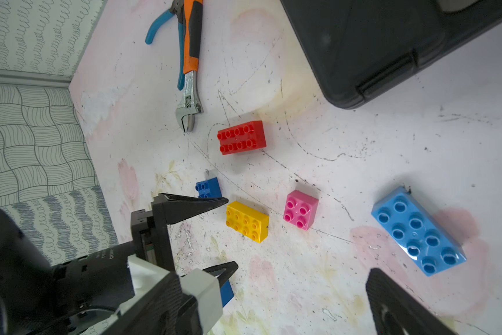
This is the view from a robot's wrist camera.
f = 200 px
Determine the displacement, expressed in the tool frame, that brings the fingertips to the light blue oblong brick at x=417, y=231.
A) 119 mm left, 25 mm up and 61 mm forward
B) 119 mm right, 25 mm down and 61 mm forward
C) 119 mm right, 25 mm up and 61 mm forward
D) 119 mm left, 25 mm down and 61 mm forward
B
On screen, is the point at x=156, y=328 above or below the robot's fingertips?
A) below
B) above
A
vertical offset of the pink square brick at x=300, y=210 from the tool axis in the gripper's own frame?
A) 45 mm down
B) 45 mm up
A
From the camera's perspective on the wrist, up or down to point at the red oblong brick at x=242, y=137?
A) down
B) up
B
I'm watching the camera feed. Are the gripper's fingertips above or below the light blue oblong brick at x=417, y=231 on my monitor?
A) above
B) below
B
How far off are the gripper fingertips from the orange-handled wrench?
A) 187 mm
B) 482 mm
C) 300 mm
C
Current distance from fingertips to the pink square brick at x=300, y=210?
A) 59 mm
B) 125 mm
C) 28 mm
B
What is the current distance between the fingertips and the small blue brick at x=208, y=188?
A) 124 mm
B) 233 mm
B
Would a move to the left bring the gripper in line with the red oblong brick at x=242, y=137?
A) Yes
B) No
A
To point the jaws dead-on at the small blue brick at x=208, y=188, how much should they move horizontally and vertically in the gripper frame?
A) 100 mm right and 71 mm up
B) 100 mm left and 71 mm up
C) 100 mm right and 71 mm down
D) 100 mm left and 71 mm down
D
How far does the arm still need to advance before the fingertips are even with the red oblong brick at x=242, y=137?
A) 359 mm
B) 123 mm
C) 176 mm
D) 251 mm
C
